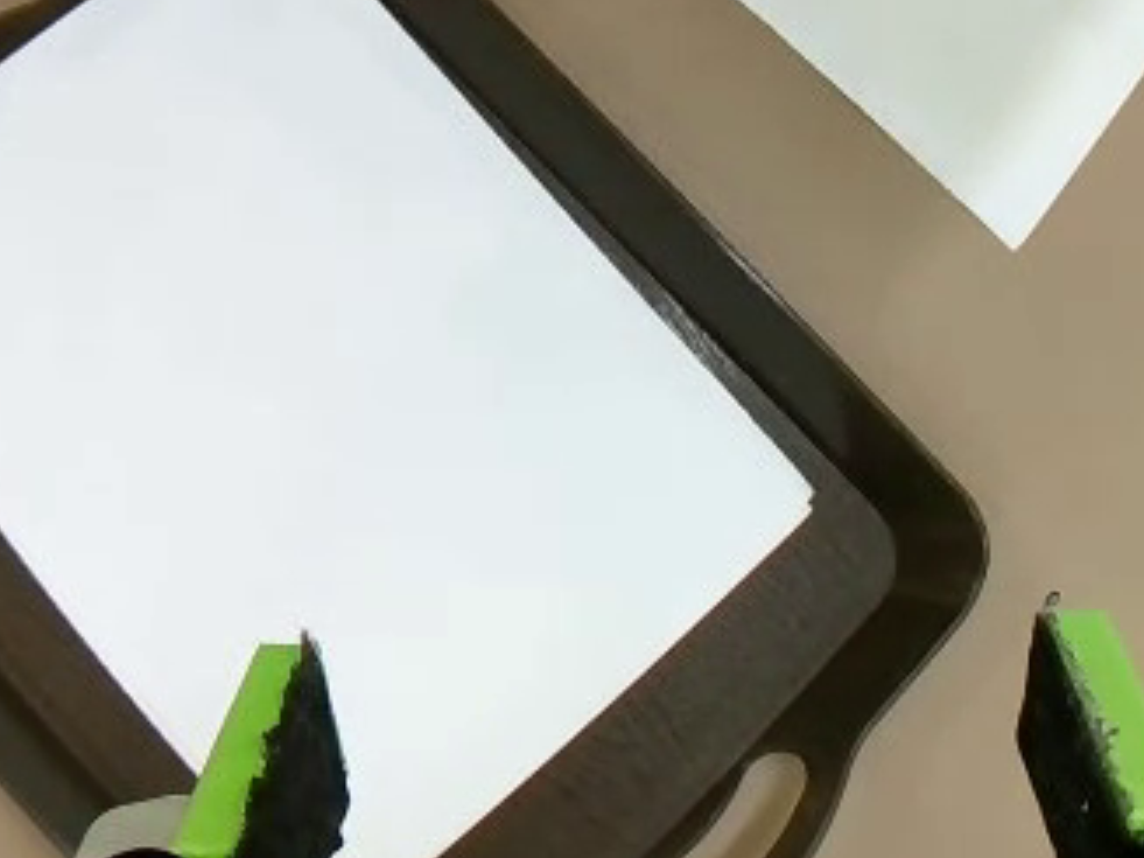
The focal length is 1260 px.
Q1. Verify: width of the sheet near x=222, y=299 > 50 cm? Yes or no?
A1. No

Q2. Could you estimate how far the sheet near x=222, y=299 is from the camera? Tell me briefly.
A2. In camera coordinates, the sheet near x=222, y=299 has a depth of 40.2 cm.

